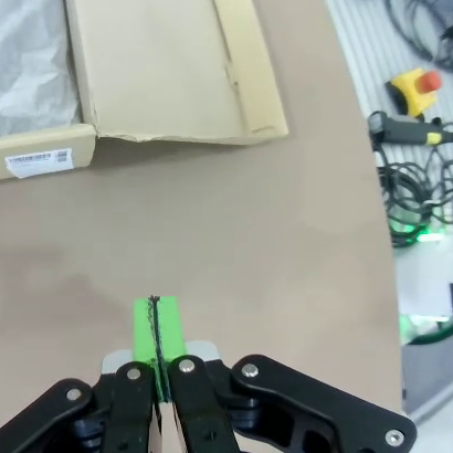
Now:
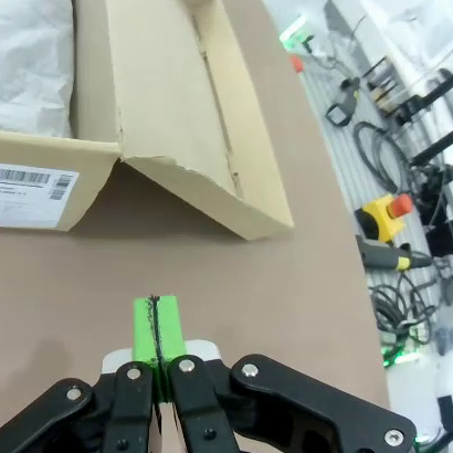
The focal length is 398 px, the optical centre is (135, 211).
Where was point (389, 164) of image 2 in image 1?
[424, 30]
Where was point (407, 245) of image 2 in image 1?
[438, 120]
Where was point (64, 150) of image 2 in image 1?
[53, 141]
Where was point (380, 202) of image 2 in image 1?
[409, 77]
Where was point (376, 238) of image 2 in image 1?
[404, 112]
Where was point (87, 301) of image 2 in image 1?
[108, 220]
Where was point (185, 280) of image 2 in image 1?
[188, 190]
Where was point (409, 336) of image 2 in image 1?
[433, 215]
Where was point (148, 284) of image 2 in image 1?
[157, 199]
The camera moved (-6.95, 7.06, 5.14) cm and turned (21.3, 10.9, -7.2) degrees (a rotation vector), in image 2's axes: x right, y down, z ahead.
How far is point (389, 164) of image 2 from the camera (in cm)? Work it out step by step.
Match in image 1: (424, 30)
Lens distortion: too large to triangulate
Depth by eye ~ 82.7 cm
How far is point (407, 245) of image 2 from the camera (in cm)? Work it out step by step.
Match in image 1: (438, 120)
Lens distortion: too large to triangulate
Depth by eye ~ 64.7 cm
